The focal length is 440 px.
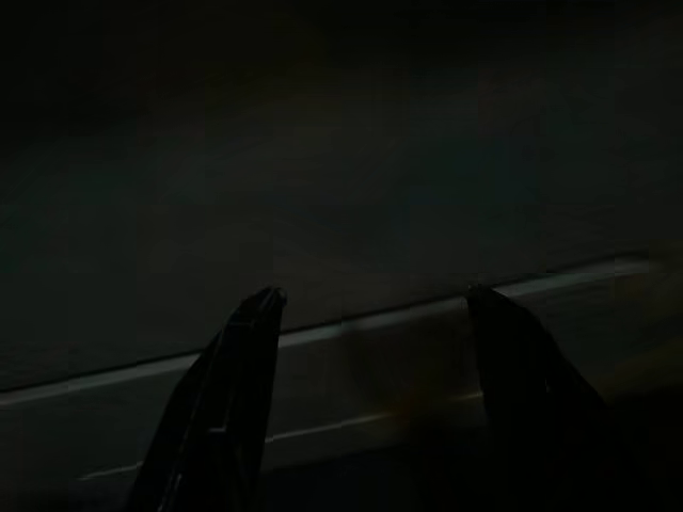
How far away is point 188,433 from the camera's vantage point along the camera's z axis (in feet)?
0.218

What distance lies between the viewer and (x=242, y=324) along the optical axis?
8.8cm
